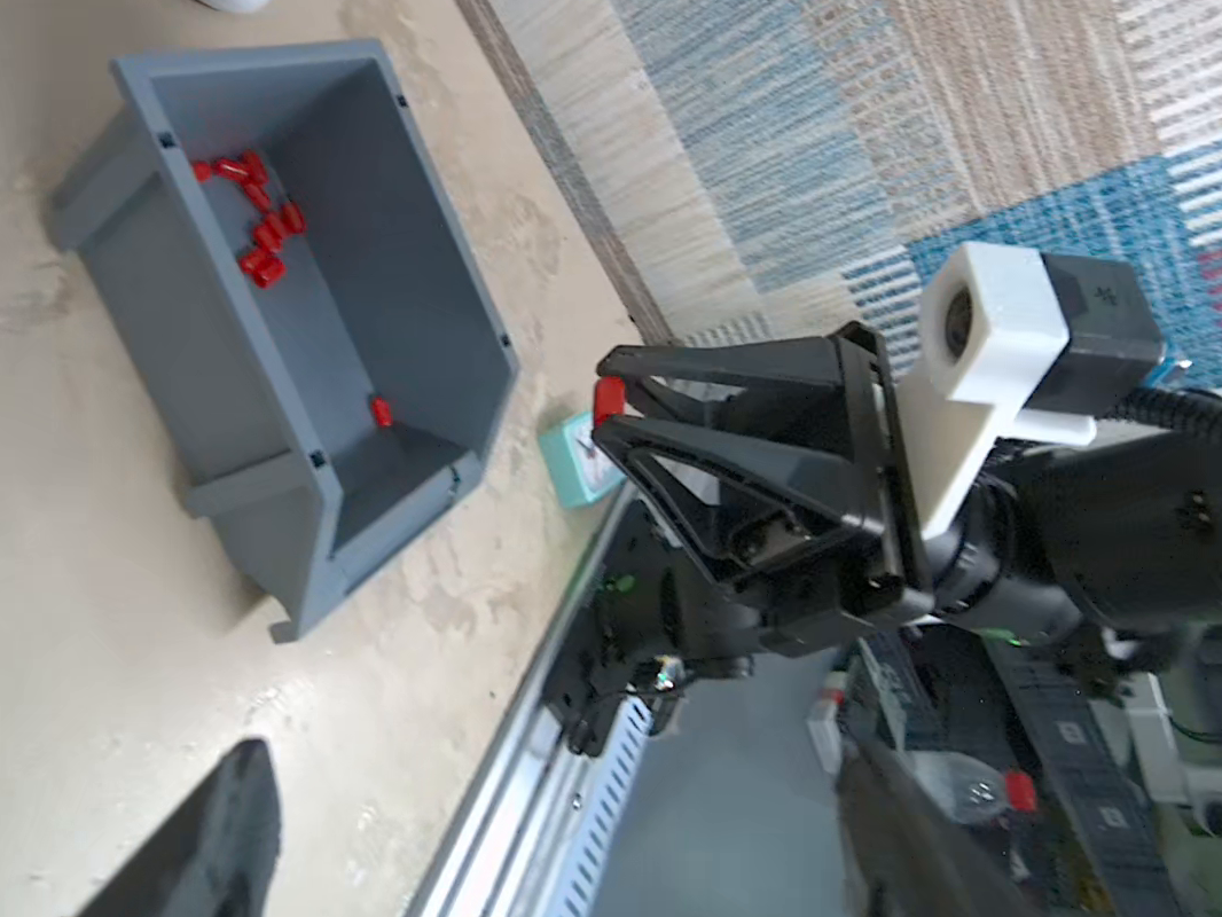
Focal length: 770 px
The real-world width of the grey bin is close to 17 cm.
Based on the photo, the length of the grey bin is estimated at 25 cm.
